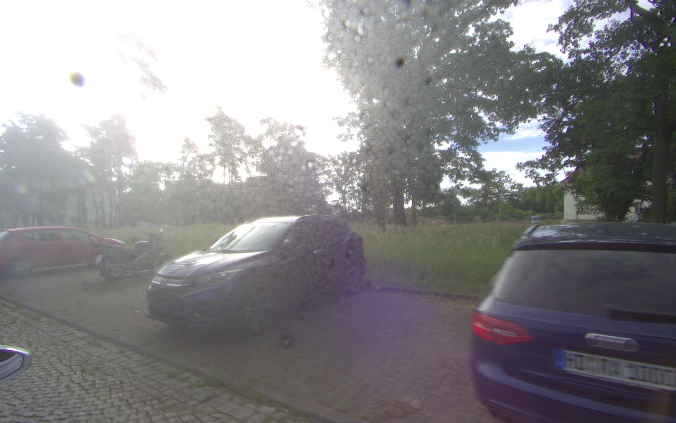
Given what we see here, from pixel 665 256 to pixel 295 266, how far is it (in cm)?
420

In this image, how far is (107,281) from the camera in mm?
9302

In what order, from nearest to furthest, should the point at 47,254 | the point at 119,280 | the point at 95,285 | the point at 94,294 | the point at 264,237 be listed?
1. the point at 264,237
2. the point at 94,294
3. the point at 95,285
4. the point at 119,280
5. the point at 47,254

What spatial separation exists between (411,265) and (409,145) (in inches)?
959

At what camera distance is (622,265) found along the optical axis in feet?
7.40

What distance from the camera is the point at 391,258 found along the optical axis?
27.9 ft

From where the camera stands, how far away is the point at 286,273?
16.9 ft

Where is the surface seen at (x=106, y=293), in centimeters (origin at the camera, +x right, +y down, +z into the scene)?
(-522, 164, 778)

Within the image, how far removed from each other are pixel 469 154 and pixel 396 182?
5.99 meters

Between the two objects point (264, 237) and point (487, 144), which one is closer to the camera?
point (264, 237)

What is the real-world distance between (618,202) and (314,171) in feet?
141

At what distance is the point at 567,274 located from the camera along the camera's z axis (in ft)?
8.95

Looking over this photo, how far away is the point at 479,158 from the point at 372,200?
913 centimetres

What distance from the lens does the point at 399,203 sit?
106 feet

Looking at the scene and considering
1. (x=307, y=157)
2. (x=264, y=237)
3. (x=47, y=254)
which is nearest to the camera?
(x=264, y=237)

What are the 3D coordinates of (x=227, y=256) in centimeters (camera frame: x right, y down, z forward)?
(-156, 52, 490)

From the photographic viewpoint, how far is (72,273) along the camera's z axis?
10.9 m

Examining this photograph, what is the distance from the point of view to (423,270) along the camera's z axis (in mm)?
7515

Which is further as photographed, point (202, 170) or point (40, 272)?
point (202, 170)

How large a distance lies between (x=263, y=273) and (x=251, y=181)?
72620mm

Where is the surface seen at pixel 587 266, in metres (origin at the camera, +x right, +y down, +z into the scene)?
(1.74, 0.33, 2.41)

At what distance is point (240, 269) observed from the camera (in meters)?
4.48

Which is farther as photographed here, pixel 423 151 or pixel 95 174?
pixel 95 174
